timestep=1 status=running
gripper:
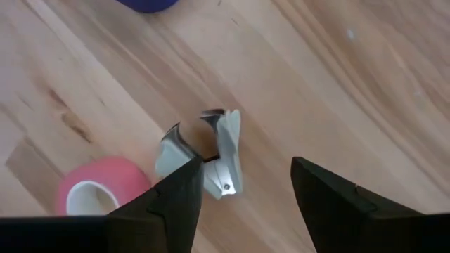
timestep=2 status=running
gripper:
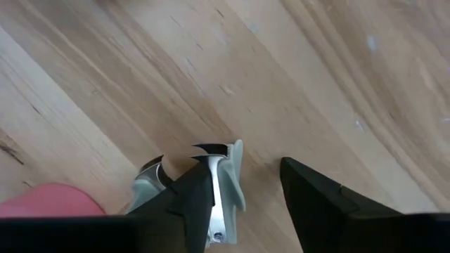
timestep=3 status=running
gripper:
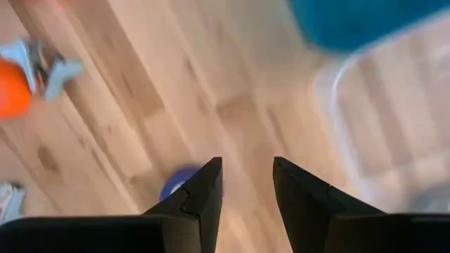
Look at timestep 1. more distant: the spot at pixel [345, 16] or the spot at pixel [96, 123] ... The spot at pixel [96, 123].
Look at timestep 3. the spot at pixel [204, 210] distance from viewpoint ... 6.2 cm.
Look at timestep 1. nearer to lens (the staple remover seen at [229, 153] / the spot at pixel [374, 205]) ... The spot at pixel [374, 205].
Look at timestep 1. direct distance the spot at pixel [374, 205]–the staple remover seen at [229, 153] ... 8.0 cm.
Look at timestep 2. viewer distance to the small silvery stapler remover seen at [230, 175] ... 10.0 cm.
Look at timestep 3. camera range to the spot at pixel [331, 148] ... 22.4 cm.
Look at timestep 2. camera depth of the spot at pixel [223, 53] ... 10.3 cm.
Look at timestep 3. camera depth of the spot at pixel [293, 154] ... 22.9 cm.
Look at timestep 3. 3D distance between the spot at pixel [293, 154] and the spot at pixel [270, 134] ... 3.2 cm.
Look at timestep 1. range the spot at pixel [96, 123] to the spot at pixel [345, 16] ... 17.7 cm.
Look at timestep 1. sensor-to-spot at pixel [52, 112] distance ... 17.4 cm.
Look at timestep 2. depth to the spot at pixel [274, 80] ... 10.3 cm.
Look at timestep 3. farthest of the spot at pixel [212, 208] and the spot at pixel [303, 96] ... The spot at pixel [303, 96].
